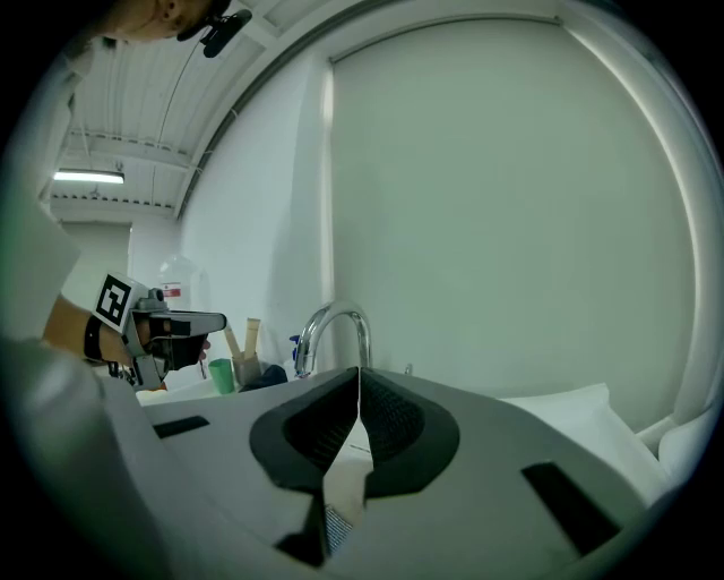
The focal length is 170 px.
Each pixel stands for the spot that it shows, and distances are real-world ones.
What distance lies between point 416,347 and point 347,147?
0.737m

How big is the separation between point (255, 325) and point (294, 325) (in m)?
0.187

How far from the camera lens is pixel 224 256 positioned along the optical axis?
2.390 ft

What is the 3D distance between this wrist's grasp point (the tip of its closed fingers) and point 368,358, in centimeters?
19.8

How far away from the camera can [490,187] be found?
1.130 feet

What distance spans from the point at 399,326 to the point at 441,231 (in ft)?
0.925

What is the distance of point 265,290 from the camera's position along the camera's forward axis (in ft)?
1.738

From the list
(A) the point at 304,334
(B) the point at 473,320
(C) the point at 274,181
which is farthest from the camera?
(C) the point at 274,181

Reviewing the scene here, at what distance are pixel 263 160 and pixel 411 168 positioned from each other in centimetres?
61.5

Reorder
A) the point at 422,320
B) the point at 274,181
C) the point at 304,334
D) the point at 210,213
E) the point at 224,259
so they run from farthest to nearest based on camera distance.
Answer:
the point at 210,213
the point at 224,259
the point at 274,181
the point at 422,320
the point at 304,334

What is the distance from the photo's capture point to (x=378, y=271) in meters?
0.501

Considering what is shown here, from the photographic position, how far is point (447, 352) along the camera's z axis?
407 millimetres

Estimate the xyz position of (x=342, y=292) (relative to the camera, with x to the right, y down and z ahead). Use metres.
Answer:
(-0.068, 0.019, 0.563)

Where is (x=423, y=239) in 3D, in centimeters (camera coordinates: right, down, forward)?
(16.3, -12.7, 43.6)

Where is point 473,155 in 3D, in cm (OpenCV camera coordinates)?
(30.6, -36.3, 35.6)

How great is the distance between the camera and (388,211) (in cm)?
48.2

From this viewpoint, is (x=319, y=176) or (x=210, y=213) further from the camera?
(x=210, y=213)

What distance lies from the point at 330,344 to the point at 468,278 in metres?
0.484

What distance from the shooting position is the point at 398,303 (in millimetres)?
471

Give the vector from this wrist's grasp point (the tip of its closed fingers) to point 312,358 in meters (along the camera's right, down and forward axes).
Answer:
(-0.052, 0.031, 0.083)

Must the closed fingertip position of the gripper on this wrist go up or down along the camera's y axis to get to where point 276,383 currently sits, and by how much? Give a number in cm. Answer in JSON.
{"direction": "down", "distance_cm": 21.9}

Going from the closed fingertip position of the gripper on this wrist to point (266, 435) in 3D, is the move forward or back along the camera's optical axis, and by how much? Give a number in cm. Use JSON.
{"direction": "back", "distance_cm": 6.6}

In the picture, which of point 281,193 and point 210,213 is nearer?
point 281,193

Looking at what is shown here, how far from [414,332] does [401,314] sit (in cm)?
6.2

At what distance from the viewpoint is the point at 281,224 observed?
1.591ft

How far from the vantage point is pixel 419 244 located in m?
0.442
